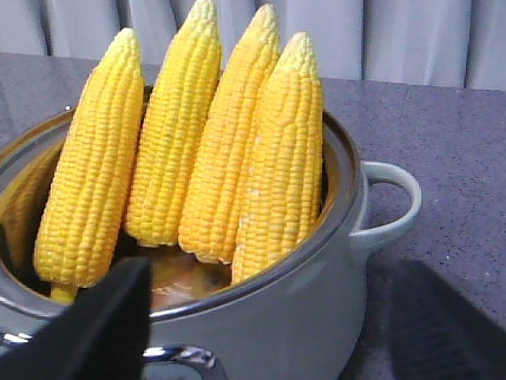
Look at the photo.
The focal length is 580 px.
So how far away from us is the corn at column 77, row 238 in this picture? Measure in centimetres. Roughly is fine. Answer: 37 cm from the camera.
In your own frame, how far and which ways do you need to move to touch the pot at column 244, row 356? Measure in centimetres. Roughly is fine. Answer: You'd move 1 cm to the left, 12 cm down and 12 cm forward.
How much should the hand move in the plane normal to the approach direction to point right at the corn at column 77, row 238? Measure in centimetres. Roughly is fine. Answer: In the gripper's frame, pointing the fingers straight at the corn at column 77, row 238 calls for a shift of 12 cm to the left and 11 cm down.
